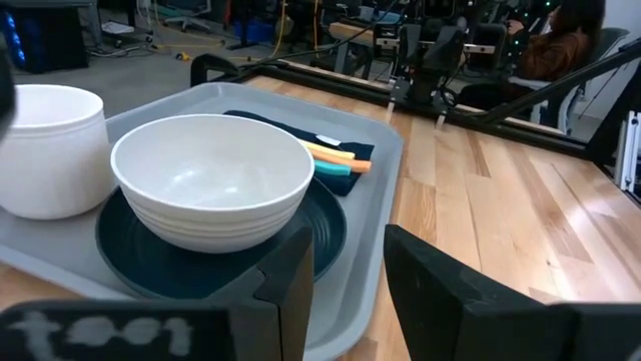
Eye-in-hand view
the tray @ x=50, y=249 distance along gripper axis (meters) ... 0.12
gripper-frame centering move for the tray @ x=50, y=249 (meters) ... left 0.22 and down 0.07
